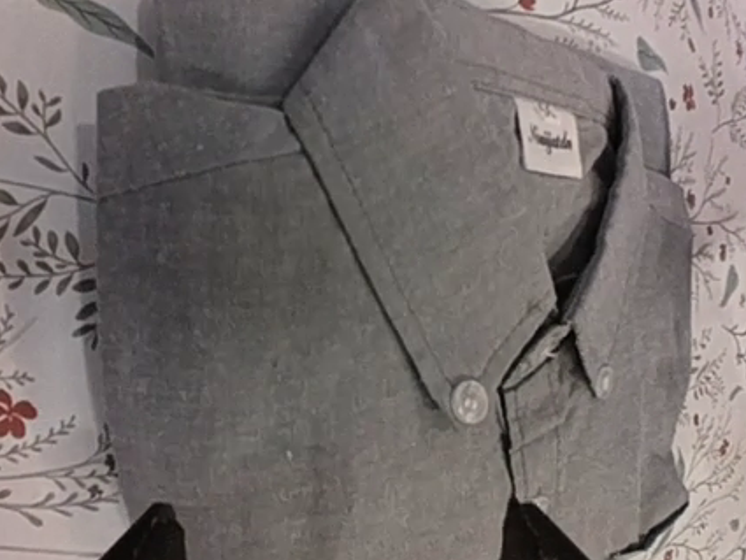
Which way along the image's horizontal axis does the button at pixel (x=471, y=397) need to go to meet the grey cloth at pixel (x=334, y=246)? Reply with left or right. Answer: Left.
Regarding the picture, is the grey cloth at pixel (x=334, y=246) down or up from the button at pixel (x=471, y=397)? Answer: Up.
